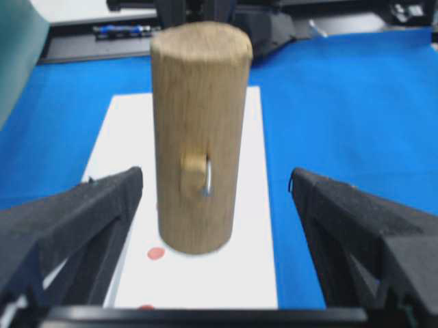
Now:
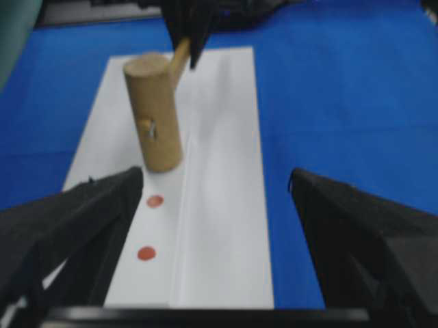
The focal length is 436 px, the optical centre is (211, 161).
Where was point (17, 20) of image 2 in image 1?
[20, 57]
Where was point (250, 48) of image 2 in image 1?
[256, 87]
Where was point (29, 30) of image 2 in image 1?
[33, 65]
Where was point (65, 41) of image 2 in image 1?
[68, 77]
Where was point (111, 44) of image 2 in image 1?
[114, 81]
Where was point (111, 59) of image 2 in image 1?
[114, 96]
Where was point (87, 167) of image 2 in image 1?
hidden
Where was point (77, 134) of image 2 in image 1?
[77, 177]
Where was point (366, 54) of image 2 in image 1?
[375, 93]
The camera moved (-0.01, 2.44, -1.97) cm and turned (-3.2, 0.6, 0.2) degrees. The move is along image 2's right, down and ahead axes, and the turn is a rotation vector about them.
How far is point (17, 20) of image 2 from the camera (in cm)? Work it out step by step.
Same point in image 1: (20, 57)
Lens distortion: small
Without the rotation = (20, 57) rotated by (3.2, -0.6, -0.2) degrees = (11, 31)
Disparity in y = 31 - 20 = 11 px
Pixels from centre = 31 - 161 = -130 px
Depth = (focal length * move down - pixels from centre * move ahead) / disparity = (436 * 2.44 - (-130) * (-1.97)) / 11 = (1063.84 - 256.1) / 11 = 807.74 / 11 = 73.4 cm
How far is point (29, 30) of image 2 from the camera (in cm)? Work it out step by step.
Same point in image 1: (33, 65)
Lens distortion: small
Without the rotation = (33, 65) rotated by (3.2, -0.6, -0.2) degrees = (25, 39)
Disparity in y = 39 - 30 = 9 px, too small to triangulate
Depth by eye ~ 76.9 cm
